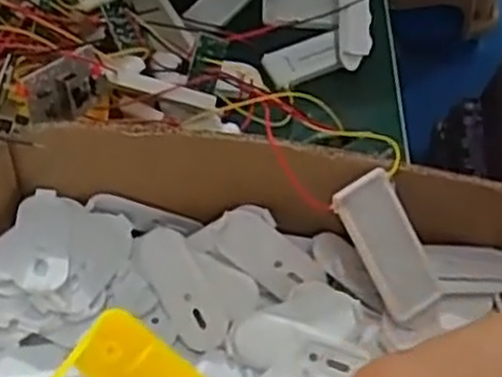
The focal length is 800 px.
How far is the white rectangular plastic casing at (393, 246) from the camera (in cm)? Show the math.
Endpoints: (354, 180), (423, 311)
Actual size ≈ 5.2 cm
Apparent size = sqrt((423 - 354)^2 + (311 - 180)^2) = 148 px
Depth = focal length * actual size / apparent size = 800 * 5.2 / 148 = 28.1 cm
